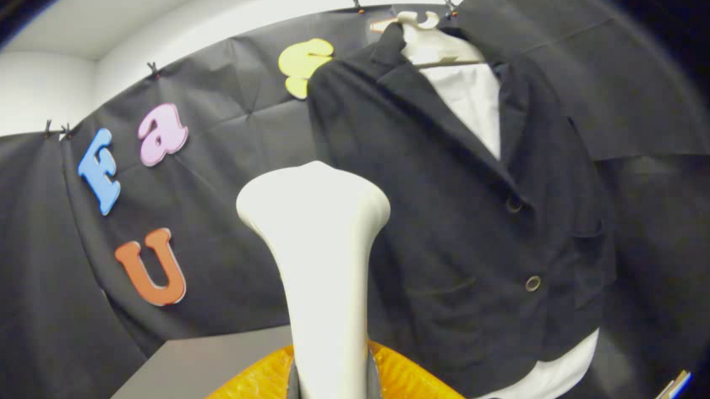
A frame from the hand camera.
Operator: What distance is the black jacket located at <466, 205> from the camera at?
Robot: 0.316 m
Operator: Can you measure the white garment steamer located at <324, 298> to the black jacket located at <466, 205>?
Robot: 0.260 m
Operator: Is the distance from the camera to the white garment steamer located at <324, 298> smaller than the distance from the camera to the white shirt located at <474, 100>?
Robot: Yes
